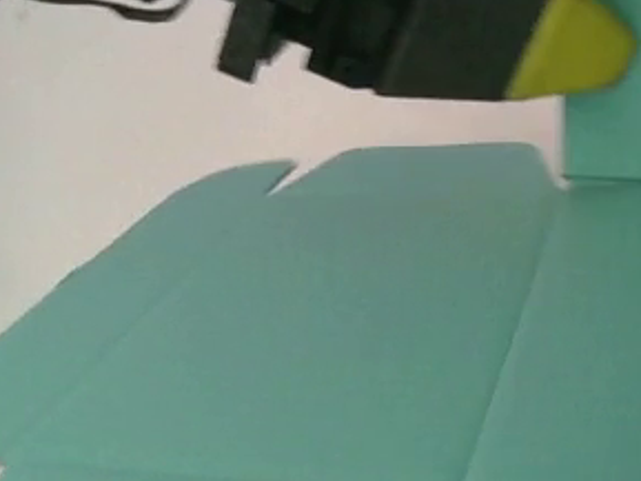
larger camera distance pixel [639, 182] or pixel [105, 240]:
pixel [105, 240]
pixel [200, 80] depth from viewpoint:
20.7 inches
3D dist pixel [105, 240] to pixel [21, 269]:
2.1 inches
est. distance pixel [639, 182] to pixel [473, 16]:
3.0 inches
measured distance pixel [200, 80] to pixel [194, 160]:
2.4 inches
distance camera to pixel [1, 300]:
19.4 inches
